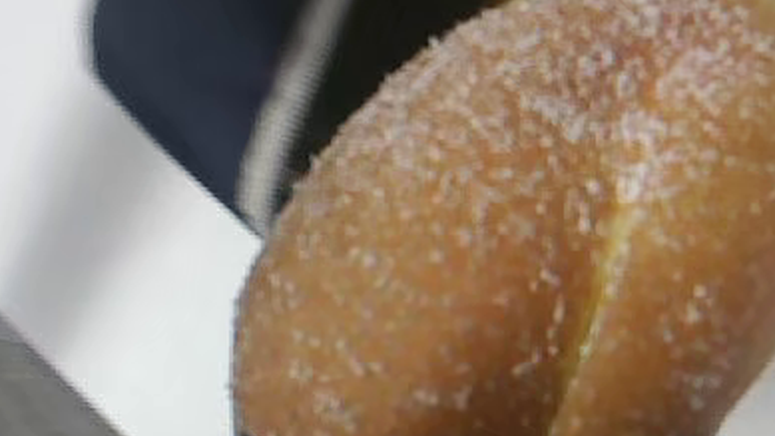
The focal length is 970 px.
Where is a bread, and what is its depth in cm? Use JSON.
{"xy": [532, 311], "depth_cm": 9.6}
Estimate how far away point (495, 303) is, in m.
0.10
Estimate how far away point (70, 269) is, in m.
0.57
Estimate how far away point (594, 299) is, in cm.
9.6
